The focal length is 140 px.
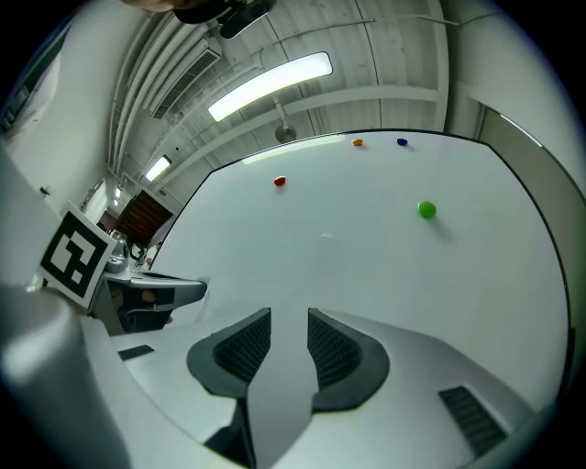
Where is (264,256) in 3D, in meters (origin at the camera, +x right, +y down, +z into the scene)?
(-0.047, 0.036, 0.224)

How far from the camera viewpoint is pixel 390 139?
0.29 metres

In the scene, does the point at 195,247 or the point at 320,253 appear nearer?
the point at 320,253

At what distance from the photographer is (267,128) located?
53.24 inches

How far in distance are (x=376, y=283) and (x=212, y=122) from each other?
2136 mm

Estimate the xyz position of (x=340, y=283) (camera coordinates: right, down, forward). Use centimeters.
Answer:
(5.9, 6.0, 16.2)

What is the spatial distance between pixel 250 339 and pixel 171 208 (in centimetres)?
442.0

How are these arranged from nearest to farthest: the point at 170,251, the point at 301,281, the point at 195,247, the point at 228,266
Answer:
the point at 301,281, the point at 228,266, the point at 195,247, the point at 170,251

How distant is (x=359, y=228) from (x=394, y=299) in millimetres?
106

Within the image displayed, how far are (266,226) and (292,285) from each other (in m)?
0.13

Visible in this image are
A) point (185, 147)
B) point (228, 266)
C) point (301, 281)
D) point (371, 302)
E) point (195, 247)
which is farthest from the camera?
point (185, 147)

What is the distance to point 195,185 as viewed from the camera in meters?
2.26

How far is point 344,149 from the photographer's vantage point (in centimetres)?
32.2

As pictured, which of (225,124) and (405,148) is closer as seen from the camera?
(405,148)

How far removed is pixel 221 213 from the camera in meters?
0.35

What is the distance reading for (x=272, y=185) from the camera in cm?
32.9

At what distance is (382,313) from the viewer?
12.6 centimetres

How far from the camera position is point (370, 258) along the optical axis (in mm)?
165

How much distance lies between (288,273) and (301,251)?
0.124 ft

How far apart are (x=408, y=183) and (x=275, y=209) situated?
0.855ft

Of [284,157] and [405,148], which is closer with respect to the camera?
[405,148]

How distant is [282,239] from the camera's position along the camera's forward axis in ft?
0.76

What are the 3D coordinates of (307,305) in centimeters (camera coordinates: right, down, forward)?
(1.8, 8.8, 16.0)
